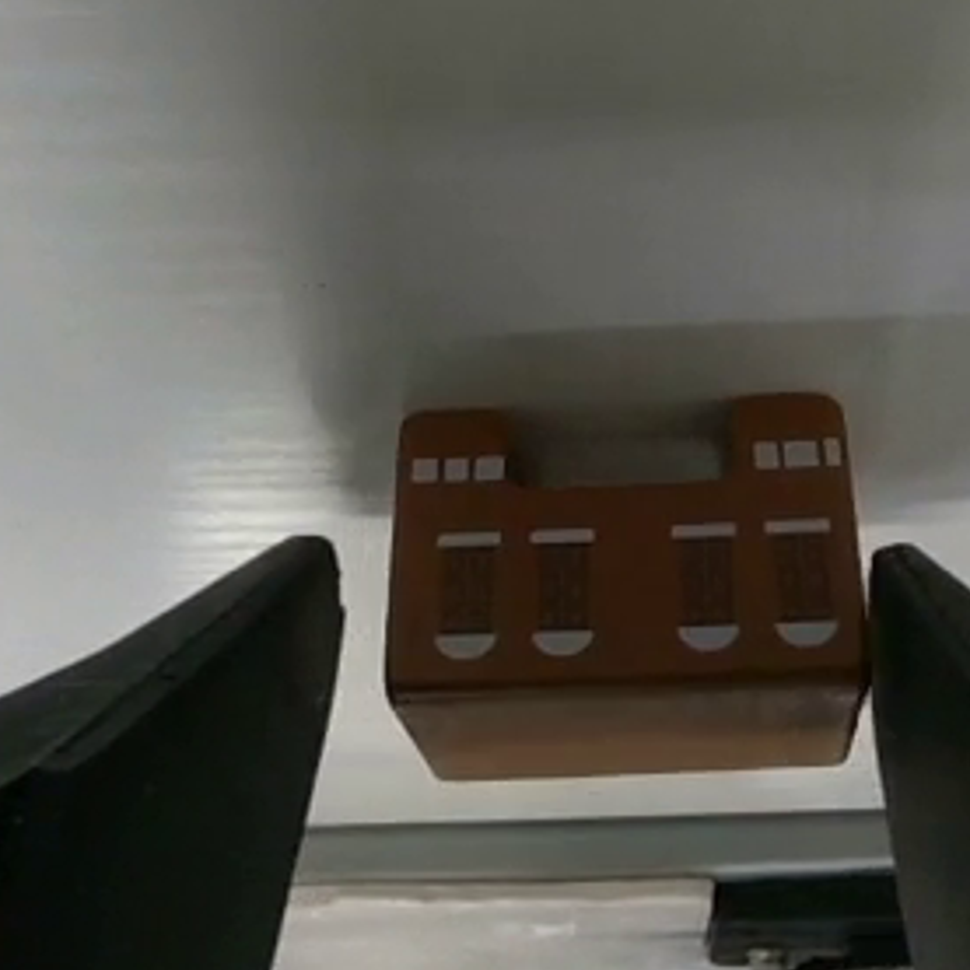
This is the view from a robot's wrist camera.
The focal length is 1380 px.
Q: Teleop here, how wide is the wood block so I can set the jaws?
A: 44 millimetres
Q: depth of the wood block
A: 127 millimetres
